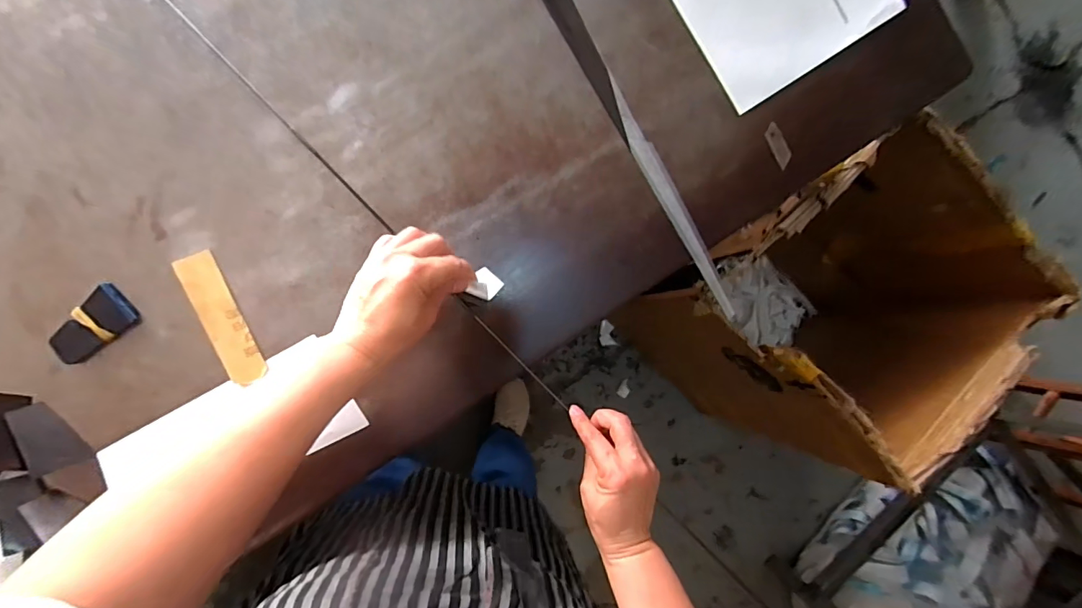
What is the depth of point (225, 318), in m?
0.412
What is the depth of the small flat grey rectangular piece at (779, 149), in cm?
49.6
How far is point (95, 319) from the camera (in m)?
0.394
